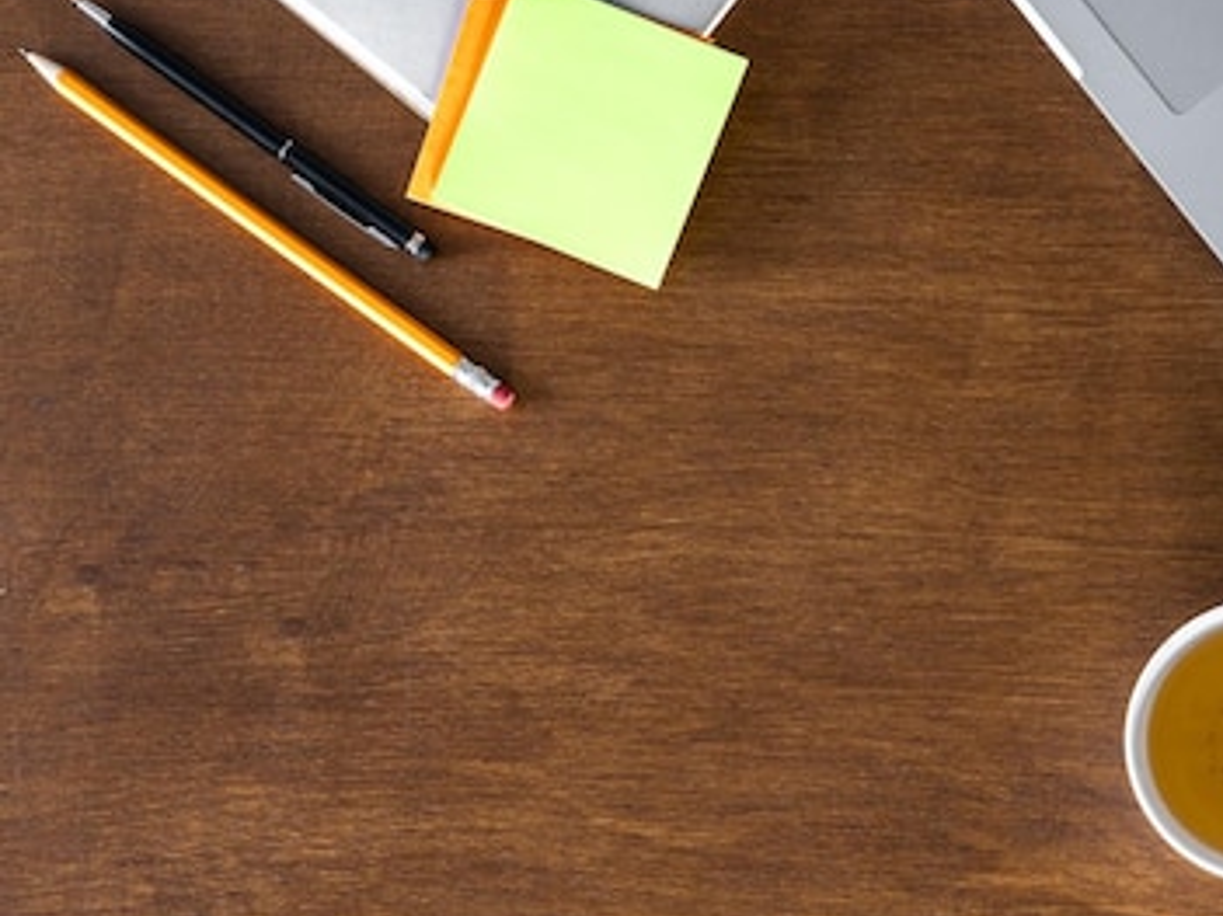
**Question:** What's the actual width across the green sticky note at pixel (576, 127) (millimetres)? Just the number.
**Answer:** 75

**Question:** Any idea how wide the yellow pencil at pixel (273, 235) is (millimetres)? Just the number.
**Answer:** 8

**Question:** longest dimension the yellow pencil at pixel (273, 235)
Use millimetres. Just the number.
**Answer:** 186

